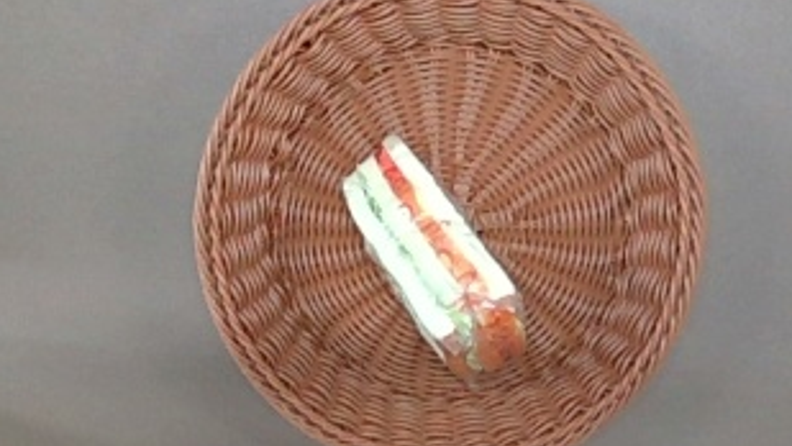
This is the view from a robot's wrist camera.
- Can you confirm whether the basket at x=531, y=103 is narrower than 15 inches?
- Yes.
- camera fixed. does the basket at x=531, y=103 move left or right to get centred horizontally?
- Left.
